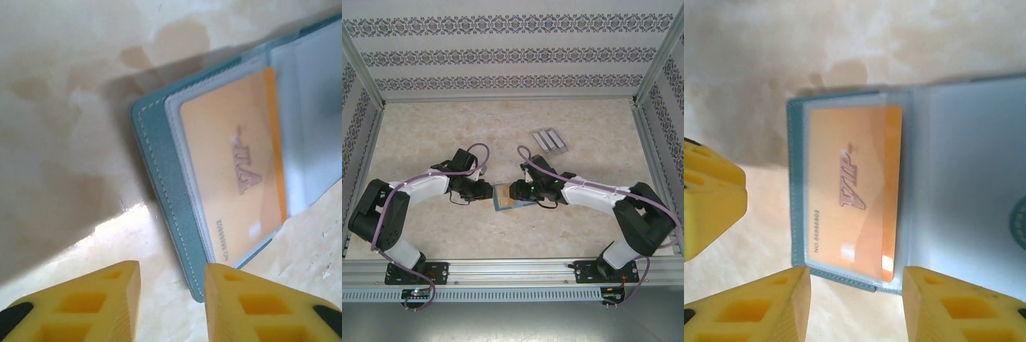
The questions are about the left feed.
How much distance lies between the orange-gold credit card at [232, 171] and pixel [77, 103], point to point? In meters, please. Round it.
0.07 m.
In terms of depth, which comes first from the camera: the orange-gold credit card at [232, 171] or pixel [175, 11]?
Pixel [175, 11].
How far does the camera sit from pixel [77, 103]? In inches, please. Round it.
4 in.
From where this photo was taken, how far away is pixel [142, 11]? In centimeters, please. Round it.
10 cm.
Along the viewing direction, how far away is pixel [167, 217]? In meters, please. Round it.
0.11 m.
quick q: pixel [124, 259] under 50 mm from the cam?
No.
